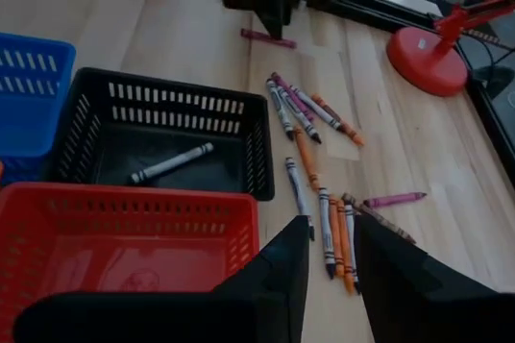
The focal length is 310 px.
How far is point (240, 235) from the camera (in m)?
0.24
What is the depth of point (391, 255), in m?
0.07
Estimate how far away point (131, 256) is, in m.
0.23
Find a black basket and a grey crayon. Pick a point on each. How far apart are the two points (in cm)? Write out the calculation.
Black basket: pixel (164, 139), depth ≈ 29.7 cm
Grey crayon: pixel (171, 163), depth ≈ 27.8 cm
Gap across the image ≈ 2.7 cm
Depth gap = 29.7 − 27.8 = 1.9 cm
Straight-line distance = √(gap across the image² + depth gap²) = √(2.7² + 1.9²) = 3.3 cm
